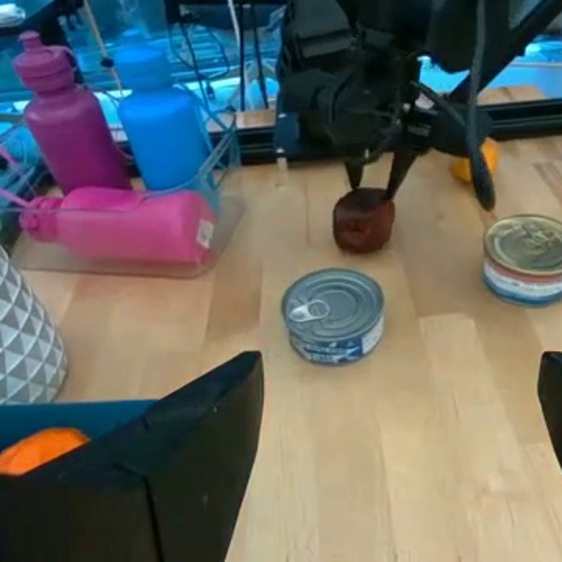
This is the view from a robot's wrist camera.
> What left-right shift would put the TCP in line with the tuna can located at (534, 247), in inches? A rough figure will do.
My estimate is 6 in to the right.
